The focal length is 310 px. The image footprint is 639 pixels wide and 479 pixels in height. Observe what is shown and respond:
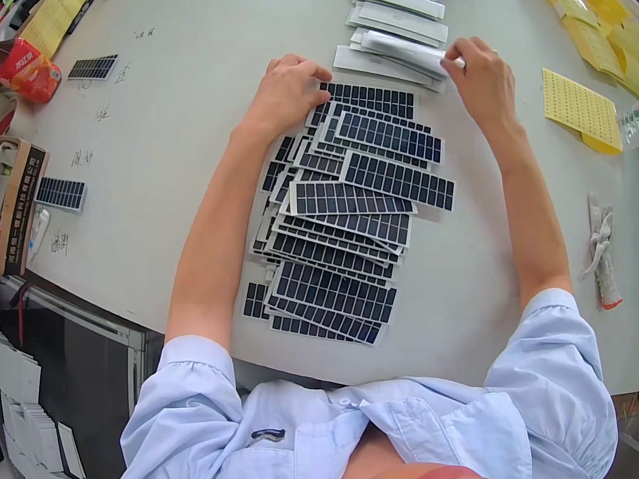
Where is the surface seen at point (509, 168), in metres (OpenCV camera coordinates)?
(0.210, -0.079, 0.295)

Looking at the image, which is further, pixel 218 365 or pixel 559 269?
pixel 559 269

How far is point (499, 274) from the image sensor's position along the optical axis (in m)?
0.36

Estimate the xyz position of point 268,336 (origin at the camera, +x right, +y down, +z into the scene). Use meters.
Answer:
(-0.059, 0.112, 0.348)

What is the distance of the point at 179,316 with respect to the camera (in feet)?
0.93

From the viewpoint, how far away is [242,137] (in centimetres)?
29.8

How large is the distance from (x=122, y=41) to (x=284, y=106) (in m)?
0.37

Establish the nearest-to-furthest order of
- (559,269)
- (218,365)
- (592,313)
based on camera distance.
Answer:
(218,365), (559,269), (592,313)

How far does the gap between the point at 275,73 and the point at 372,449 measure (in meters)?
0.38

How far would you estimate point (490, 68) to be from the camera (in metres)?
0.26

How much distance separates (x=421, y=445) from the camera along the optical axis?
0.17m

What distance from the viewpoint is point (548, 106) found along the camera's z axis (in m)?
0.37

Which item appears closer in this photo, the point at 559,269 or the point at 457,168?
the point at 559,269

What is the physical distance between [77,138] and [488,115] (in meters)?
0.58

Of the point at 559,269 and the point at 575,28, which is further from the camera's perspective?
the point at 575,28

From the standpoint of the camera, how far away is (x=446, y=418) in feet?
0.56

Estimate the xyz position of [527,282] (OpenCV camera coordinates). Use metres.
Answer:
(0.250, 0.052, 0.315)

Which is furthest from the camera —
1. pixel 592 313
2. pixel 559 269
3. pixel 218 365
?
pixel 592 313

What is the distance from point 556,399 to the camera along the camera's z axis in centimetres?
15.2

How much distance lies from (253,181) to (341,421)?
0.785ft

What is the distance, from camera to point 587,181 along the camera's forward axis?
36.3cm

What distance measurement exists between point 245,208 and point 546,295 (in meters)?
0.34

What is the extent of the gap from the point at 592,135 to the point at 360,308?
47.6 centimetres
